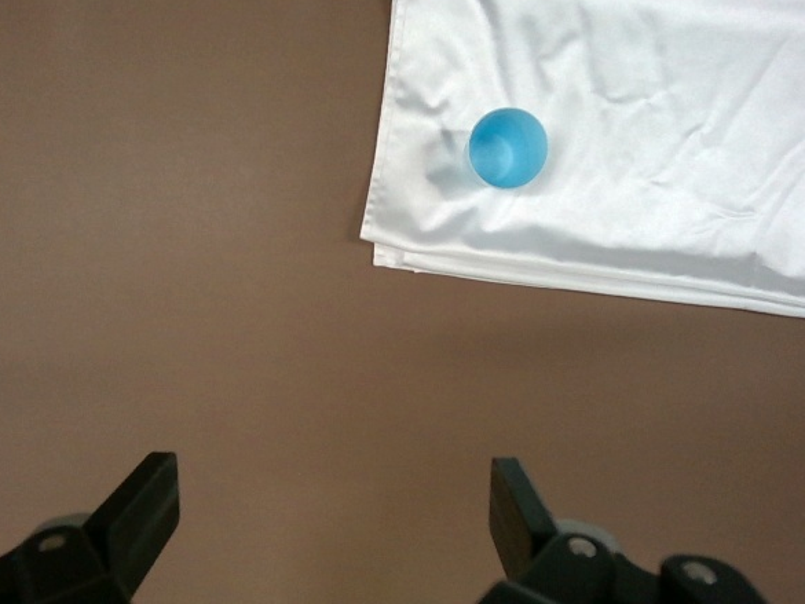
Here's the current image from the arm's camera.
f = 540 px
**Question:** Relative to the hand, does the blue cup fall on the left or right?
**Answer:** From what I can see, right.

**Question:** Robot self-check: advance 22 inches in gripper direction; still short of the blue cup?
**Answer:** nope

